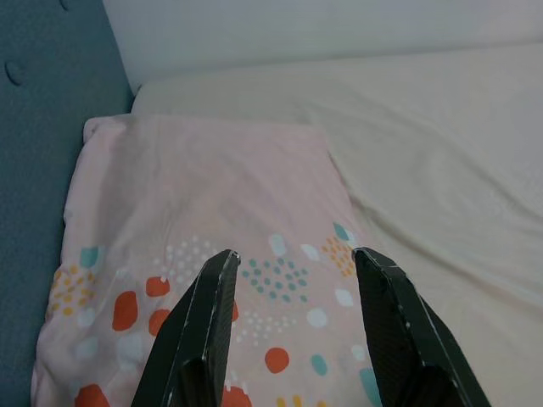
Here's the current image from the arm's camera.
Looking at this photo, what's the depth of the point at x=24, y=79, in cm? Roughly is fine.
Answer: Roughly 35 cm from the viewpoint.
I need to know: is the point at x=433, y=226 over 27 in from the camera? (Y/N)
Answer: N.
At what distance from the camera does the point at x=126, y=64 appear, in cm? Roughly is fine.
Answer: Its depth is about 77 cm.
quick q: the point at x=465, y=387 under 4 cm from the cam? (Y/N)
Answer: N.
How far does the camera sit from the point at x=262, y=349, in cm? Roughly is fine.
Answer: It's 27 cm away.
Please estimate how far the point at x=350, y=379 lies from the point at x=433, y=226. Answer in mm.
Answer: About 322 mm apart.
